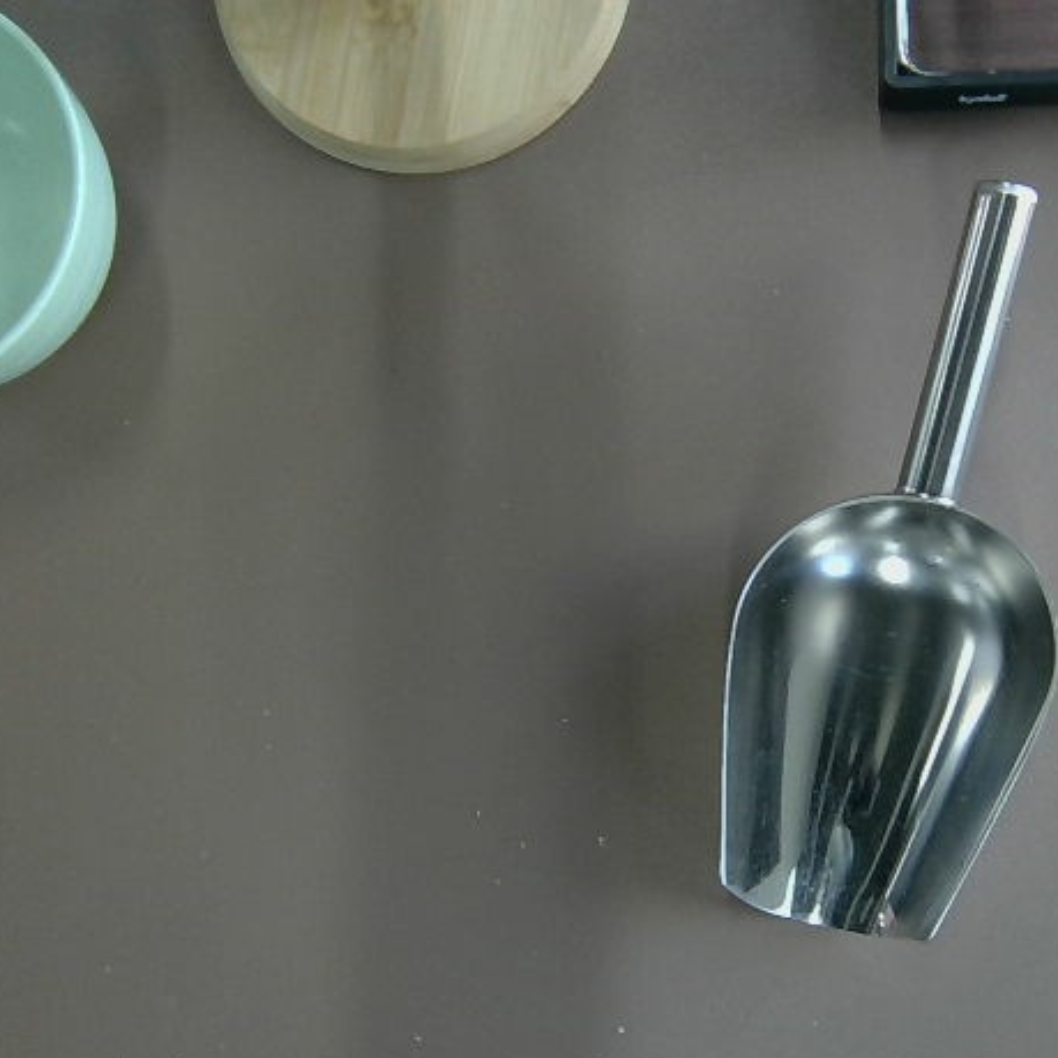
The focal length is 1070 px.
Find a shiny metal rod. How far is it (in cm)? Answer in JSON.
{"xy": [1001, 208], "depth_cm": 30.5}
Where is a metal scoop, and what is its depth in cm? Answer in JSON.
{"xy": [893, 628], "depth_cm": 34.0}
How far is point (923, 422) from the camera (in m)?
0.317
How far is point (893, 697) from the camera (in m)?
0.343
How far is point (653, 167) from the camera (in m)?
0.371
